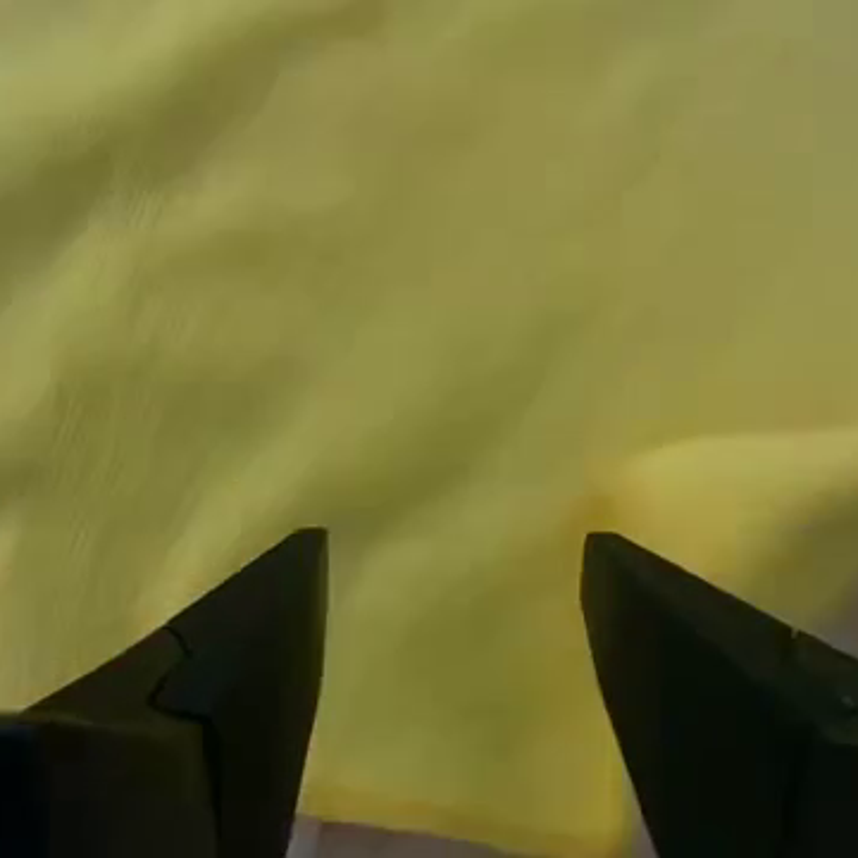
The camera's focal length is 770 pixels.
Checking alignment with the yellow towel at (132, 284): does the arm go left or right?
Answer:
Left.
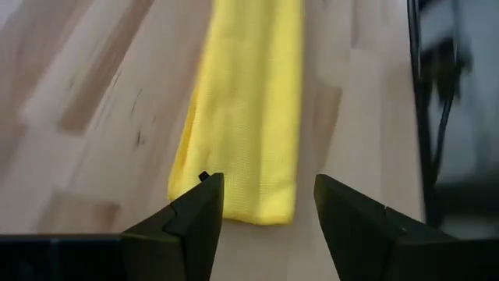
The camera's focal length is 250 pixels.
Checking alignment with the yellow towel at (239, 135): does the arm go left or right?
Answer:
Left.
